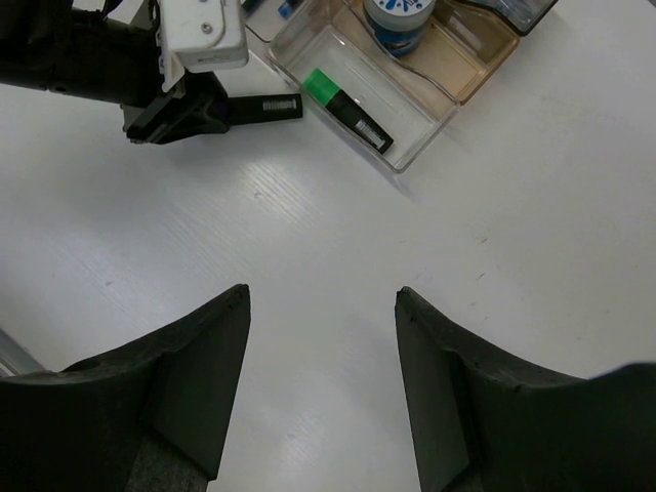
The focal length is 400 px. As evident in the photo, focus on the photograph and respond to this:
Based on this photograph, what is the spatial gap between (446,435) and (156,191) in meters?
0.398

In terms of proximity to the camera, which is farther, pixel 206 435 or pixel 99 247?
pixel 99 247

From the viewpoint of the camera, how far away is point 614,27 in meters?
0.408

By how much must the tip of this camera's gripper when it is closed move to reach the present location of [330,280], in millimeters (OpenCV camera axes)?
(-1, 19, 259)

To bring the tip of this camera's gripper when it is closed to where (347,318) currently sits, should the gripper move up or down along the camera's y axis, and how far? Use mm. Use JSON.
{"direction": "down", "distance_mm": 57}

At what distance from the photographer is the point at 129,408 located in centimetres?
6.5

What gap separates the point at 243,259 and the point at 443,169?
222 mm

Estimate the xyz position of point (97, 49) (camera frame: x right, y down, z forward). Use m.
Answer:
(-0.159, -0.129, 0.265)

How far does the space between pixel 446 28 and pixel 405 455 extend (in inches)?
17.14

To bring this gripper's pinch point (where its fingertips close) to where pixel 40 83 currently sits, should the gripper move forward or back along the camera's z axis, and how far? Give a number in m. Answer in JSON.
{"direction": "forward", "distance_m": 0.108}

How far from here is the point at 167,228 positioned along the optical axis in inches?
16.05

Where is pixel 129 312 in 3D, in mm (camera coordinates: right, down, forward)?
(-212, 71, 408)

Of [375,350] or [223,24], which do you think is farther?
[375,350]

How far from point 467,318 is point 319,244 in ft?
0.554

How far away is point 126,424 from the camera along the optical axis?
0.212 ft

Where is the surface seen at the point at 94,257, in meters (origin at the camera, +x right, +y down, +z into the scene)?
(-0.248, 0.015, 0.408)

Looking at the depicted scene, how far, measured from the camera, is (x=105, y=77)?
27.3 centimetres

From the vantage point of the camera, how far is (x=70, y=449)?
56 millimetres

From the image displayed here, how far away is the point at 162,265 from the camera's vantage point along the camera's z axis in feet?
1.338

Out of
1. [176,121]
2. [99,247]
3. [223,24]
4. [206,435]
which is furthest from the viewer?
[99,247]

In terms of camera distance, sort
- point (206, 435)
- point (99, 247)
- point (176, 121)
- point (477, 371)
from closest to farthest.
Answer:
point (477, 371), point (206, 435), point (176, 121), point (99, 247)

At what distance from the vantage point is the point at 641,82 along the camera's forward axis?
16.09 inches

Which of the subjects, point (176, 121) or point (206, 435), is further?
point (176, 121)

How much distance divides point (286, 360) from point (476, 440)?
365 millimetres

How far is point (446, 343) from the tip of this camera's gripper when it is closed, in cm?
6.7

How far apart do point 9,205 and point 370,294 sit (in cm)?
38.0

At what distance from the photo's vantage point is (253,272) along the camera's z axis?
408mm
